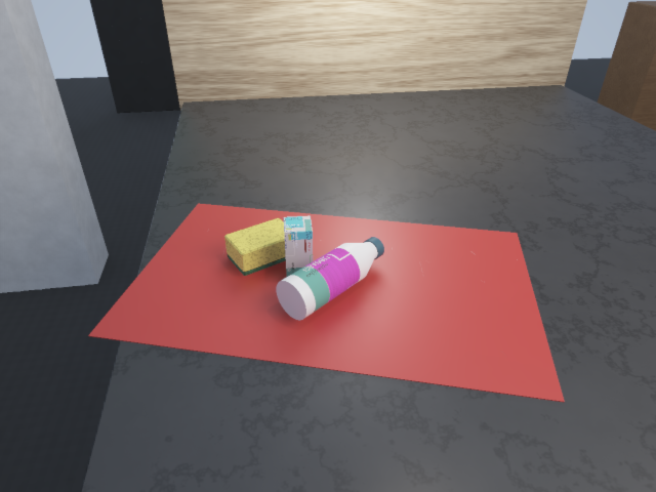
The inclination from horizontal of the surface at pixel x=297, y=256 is 90°.
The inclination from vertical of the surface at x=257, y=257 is 0°.
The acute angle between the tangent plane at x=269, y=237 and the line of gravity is 89°.
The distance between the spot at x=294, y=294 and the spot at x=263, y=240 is 129 mm.
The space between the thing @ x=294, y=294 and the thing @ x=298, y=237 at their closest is 6 mm.
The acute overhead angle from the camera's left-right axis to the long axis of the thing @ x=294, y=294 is 46°.
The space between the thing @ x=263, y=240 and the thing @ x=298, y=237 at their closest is 9 mm.
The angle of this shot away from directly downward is 56°.
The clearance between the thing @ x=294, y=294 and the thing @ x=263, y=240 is 62 mm.
